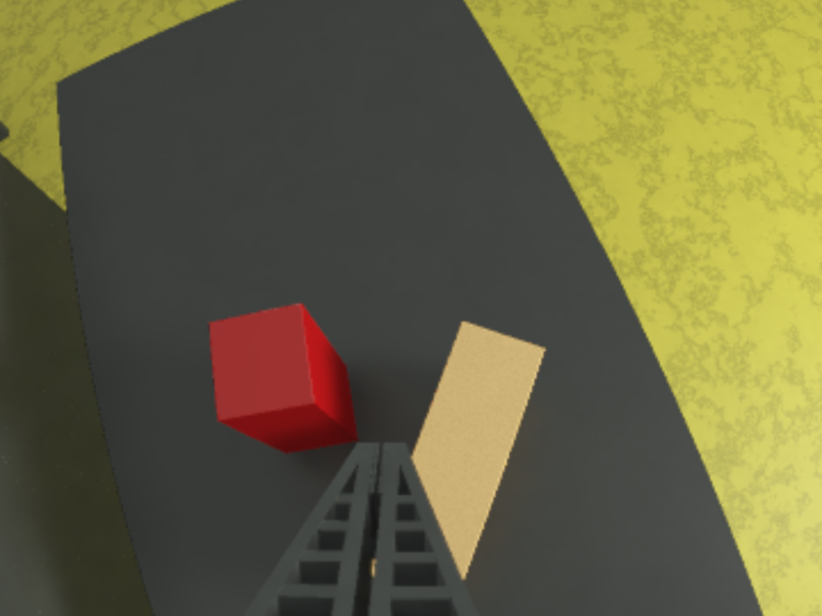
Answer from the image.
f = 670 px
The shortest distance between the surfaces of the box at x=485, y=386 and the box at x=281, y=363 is 73 millimetres.
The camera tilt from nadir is 20°.
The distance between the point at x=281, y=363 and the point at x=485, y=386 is 154 millimetres.
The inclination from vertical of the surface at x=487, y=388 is 90°.
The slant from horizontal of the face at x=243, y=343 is 0°.
